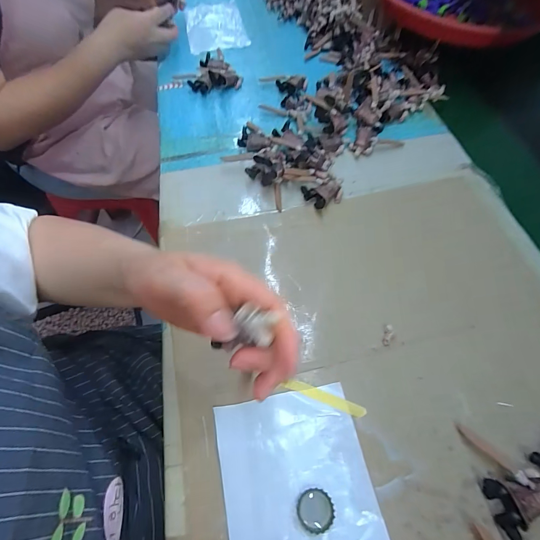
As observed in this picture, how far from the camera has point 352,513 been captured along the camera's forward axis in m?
0.242

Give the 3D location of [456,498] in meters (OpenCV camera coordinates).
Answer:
(0.149, 0.183, 0.247)

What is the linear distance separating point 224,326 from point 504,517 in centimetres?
26.6

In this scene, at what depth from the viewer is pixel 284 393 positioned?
0.934 ft

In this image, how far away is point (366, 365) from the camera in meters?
0.301

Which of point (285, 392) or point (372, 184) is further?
point (372, 184)

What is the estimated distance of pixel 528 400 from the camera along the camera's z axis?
0.282m

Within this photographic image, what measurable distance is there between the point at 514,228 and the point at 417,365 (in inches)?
8.78

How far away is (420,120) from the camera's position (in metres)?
0.465

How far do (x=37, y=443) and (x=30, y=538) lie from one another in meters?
0.051

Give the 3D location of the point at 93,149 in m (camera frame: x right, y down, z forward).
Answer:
(-0.377, -0.259, 0.659)

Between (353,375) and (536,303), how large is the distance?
21.6 cm

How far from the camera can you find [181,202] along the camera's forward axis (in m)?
0.455

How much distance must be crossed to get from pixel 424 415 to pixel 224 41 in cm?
68.4

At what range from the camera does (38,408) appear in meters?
0.219

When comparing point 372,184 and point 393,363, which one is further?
point 372,184

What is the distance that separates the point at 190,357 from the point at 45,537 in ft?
0.509

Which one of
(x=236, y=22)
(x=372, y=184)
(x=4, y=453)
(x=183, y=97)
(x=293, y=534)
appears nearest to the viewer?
(x=4, y=453)

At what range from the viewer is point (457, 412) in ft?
0.915

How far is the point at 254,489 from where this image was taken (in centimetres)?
25.5

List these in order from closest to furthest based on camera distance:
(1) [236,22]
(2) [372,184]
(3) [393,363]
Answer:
(3) [393,363]
(2) [372,184]
(1) [236,22]

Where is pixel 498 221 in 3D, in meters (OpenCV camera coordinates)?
(0.280, -0.060, 0.378)
